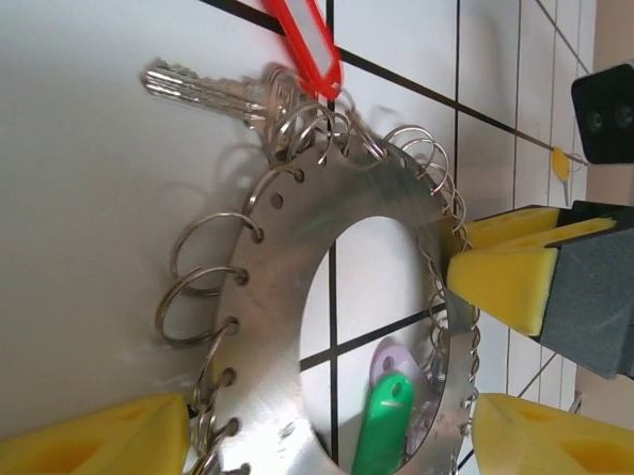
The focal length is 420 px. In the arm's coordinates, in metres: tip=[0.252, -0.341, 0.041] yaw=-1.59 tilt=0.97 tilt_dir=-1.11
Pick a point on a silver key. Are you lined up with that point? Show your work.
Silver key: pixel (204, 91)
Spot straight below the gripper: (260, 388)
Offset right in the picture ≈ -0.009 m
Offset up in the picture ≈ 0.074 m
Picture right, in the arm's axes = (cos(yaw), sin(yaw)) = (cos(-1.59), sin(-1.59)) = (-0.019, -1.000)
Picture up, in the arm's axes = (-sin(yaw), cos(yaw)) = (1.000, -0.019)
Move = offset right × picture right + offset up × picture up = -0.009 × (-0.019, -1.000) + 0.074 × (1.000, -0.019) = (0.074, 0.008) m
Target = tip + move = (0.252, -0.341) + (0.074, 0.008) = (0.326, -0.333) m
Length of the move = √(0.074² + 0.008²) = 0.074 m
Lined up (within 0.02 m)? 0.074 ≥ 0.02, so no
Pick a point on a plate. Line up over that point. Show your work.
Plate: pixel (295, 320)
Spot straight below the gripper: (260, 388)
Offset right in the picture ≈ 0.012 m
Offset up in the picture ≈ 0.015 m
Picture right, in the arm's axes = (cos(yaw), sin(yaw)) = (cos(-1.59), sin(-1.59)) = (-0.019, -1.000)
Picture up, in the arm's axes = (-sin(yaw), cos(yaw)) = (1.000, -0.019)
Move = offset right × picture right + offset up × picture up = 0.012 × (-0.019, -1.000) + 0.015 × (1.000, -0.019) = (0.015, -0.012) m
Target = tip + move = (0.252, -0.341) + (0.015, -0.012) = (0.267, -0.353) m
Length of the move = √(0.015² + (-0.012)²) = 0.019 m
Lined up before moving (within 0.02 m)? 0.019 < 0.02, so yes
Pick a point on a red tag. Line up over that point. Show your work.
Red tag: pixel (305, 43)
Spot straight below the gripper: (260, 388)
Offset right in the picture ≈ 0.020 m
Offset up in the picture ≈ 0.092 m
Picture right, in the arm's axes = (cos(yaw), sin(yaw)) = (cos(-1.59), sin(-1.59)) = (-0.019, -1.000)
Picture up, in the arm's axes = (-sin(yaw), cos(yaw)) = (1.000, -0.019)
Move = offset right × picture right + offset up × picture up = 0.020 × (-0.019, -1.000) + 0.092 × (1.000, -0.019) = (0.092, -0.022) m
Target = tip + move = (0.252, -0.341) + (0.092, -0.022) = (0.344, -0.363) m
Length of the move = √(0.092² + (-0.022)²) = 0.095 m
Lined up before moving (within 0.02 m)? 0.095 ≥ 0.02, so no
